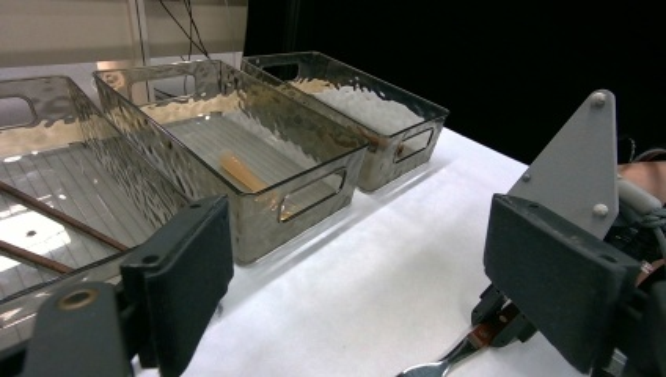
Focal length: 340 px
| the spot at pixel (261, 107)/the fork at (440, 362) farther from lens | spot at pixel (261, 107) |
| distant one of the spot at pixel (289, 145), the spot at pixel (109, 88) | spot at pixel (289, 145) |
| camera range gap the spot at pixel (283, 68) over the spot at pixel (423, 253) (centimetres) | 20.5 |
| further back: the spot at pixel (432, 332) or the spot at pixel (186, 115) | spot at pixel (186, 115) |
